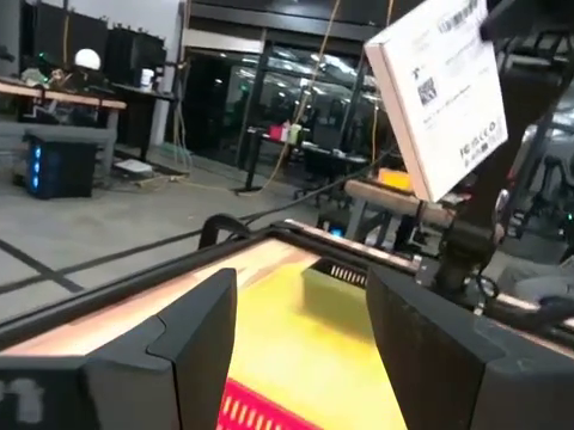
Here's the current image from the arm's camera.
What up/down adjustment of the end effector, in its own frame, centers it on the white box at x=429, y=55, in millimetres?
68 mm up
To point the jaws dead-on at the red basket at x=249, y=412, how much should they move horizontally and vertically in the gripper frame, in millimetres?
25 mm to the left; 168 mm down
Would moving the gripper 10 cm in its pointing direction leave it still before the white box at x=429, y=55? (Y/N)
Y
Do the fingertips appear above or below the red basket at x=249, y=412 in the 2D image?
above
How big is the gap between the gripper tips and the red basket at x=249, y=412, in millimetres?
205 mm
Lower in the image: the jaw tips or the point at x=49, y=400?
the point at x=49, y=400
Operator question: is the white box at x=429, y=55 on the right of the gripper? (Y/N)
Y
